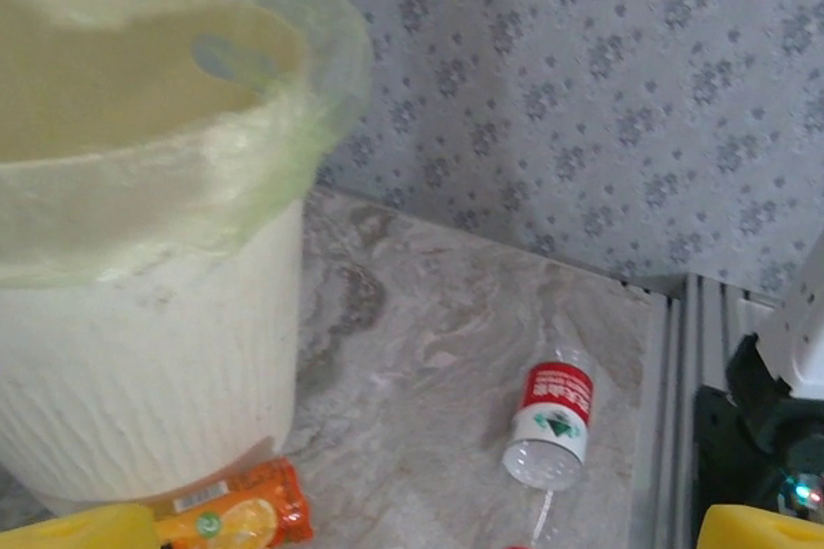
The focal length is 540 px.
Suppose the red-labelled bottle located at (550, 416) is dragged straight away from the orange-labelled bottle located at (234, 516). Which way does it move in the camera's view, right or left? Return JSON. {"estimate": "right"}
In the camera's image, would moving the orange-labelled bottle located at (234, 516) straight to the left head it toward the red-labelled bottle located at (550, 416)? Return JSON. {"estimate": "no"}
